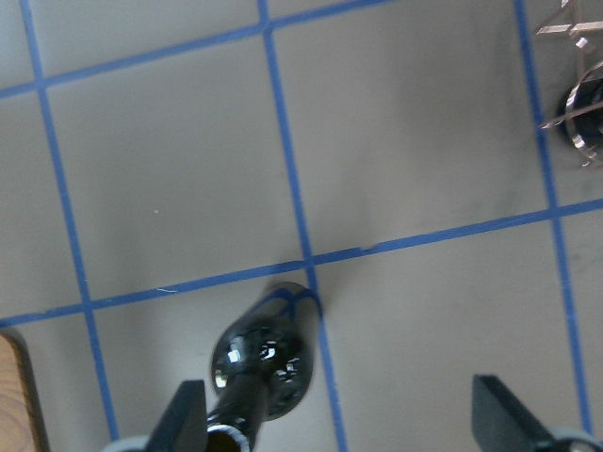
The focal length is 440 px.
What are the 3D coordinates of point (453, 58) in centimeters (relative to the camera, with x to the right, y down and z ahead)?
(14.7, -16.4, 43.0)

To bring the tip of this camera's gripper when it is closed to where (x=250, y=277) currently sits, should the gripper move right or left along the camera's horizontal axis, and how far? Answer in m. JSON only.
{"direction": "left", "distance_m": 0.067}

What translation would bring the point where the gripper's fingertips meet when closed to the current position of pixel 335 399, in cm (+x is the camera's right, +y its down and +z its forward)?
(2.2, 12.3, 29.5)

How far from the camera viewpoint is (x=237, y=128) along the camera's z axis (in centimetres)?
44.9

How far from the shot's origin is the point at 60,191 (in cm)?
46.7

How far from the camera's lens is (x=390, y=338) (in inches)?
17.63

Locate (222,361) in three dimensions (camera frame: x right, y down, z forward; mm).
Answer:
(-54, 90, 292)

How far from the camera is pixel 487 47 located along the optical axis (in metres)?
0.427

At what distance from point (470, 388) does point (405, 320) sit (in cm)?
9.5

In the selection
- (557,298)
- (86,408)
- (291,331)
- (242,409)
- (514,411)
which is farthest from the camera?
(86,408)

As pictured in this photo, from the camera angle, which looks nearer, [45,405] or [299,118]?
[299,118]

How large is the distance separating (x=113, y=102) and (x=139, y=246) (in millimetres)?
153

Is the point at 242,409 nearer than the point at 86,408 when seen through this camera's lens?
Yes

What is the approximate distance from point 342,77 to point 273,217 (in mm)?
156

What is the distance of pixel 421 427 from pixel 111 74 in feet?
1.595

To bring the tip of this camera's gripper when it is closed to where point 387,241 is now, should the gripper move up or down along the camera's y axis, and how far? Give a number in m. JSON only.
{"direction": "up", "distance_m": 0.042}

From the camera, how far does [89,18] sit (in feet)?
1.494

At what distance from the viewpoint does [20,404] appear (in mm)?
480

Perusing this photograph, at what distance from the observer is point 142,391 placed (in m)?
0.471

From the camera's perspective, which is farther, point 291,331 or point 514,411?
point 291,331

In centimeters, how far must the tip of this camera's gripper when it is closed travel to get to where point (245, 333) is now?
14.4

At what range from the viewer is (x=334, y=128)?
0.442 meters

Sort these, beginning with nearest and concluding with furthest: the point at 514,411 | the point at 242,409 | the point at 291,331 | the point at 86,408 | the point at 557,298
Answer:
1. the point at 514,411
2. the point at 242,409
3. the point at 291,331
4. the point at 557,298
5. the point at 86,408

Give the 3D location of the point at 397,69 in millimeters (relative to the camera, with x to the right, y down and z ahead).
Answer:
(93, -156, 434)

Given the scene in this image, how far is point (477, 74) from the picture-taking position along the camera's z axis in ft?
1.407

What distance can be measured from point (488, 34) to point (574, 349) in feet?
1.060

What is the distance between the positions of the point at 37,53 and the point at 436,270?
47.5 cm
